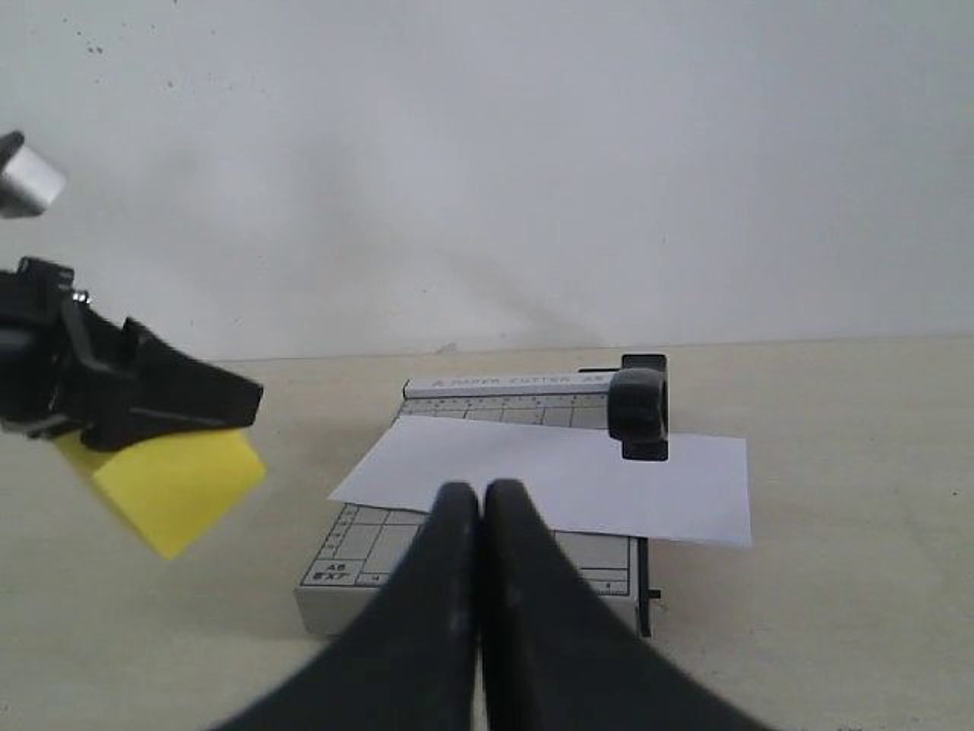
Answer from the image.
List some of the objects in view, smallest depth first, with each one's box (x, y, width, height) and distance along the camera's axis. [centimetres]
paper cutter: [295, 369, 362, 268]; 41.9 cm
white paper sheet: [332, 416, 420, 129]; 44.8 cm

